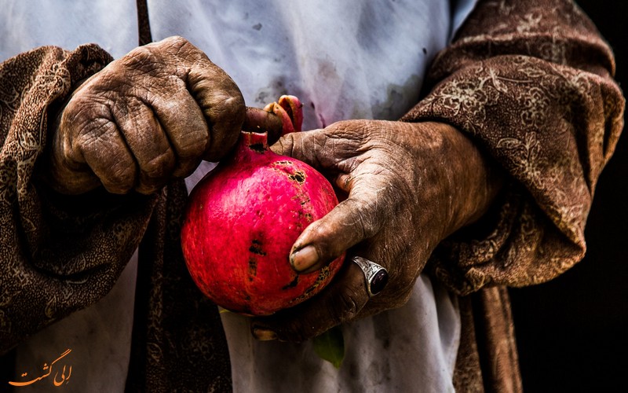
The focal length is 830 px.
Question: which is deeper point (x=46, y=82) or point (x=572, y=78)
Answer: point (x=572, y=78)

Question: How far into the scene is the silver ring @ (x=372, y=275), counting from the camera?
Answer: 17.3 in

Question: What distance is the red pomegranate @ (x=255, y=225) from the camera at?
Answer: 16.7 in

